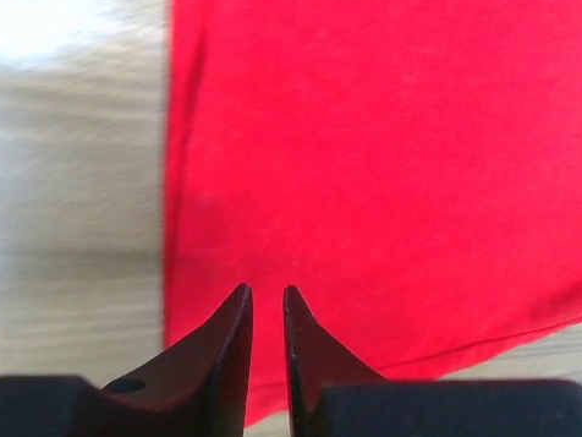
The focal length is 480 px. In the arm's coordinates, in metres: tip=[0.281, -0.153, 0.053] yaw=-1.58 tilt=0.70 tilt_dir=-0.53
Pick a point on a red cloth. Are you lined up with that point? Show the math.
Red cloth: pixel (422, 125)
Spot straight below the gripper: (229, 258)
Offset right in the image ~ 0.084 m
Offset up in the image ~ 0.048 m
Image right, in the arm's axes = (cos(yaw), sin(yaw)) = (cos(-1.58), sin(-1.58)) = (-0.009, -1.000)
Image up, in the arm's axes = (-sin(yaw), cos(yaw)) = (1.000, -0.009)
Move = offset right * image right + offset up * image up = 0.084 * (-0.009, -1.000) + 0.048 * (1.000, -0.009) = (0.047, -0.084) m
New position = tip + move = (0.281, -0.153) + (0.047, -0.084) = (0.328, -0.237) m
Distance to move = sqrt(0.047**2 + (-0.084)**2) = 0.096 m
Lined up (within 0.02 m)? 0.096 >= 0.02, so no
